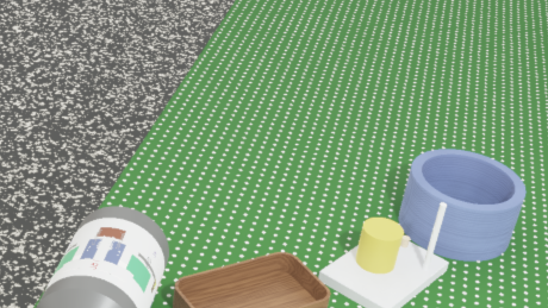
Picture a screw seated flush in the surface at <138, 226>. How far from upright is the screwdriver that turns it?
23°

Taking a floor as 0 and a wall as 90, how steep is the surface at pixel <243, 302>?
0°

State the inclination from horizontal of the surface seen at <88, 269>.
8°

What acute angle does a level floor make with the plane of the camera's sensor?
61°

